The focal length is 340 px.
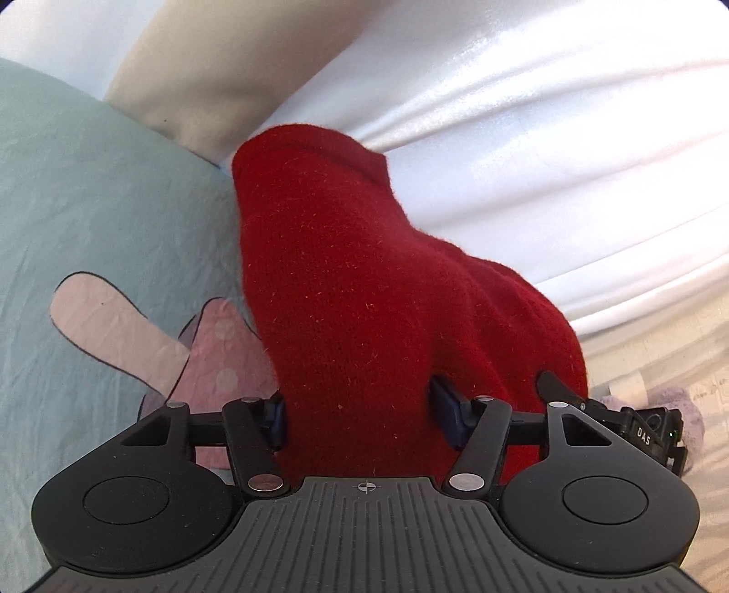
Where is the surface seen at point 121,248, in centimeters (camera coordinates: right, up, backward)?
(-13.0, 2.8, -14.6)

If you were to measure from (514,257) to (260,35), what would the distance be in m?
0.353

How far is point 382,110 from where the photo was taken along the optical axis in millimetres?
210

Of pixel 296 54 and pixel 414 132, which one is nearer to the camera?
pixel 296 54

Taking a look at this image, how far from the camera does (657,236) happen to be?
1.106 feet

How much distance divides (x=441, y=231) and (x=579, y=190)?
151mm

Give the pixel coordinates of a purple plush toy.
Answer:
(679, 402)

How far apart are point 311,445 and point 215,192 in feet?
0.596

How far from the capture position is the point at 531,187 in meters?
0.281

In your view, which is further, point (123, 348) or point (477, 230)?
point (477, 230)

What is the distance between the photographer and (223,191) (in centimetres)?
21.8

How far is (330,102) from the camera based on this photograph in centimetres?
20.0

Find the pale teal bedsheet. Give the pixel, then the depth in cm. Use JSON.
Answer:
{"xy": [91, 205], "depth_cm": 13.6}

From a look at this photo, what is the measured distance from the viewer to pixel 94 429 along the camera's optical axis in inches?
4.22

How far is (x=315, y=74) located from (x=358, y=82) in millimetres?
29

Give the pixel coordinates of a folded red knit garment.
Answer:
(365,292)

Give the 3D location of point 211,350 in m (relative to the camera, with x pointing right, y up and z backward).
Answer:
(-0.085, -0.026, -0.173)

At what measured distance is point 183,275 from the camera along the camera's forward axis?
0.569 feet

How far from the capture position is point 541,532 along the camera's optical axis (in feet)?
0.144

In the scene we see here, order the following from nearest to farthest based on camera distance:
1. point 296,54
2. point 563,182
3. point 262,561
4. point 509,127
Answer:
point 262,561 → point 296,54 → point 509,127 → point 563,182
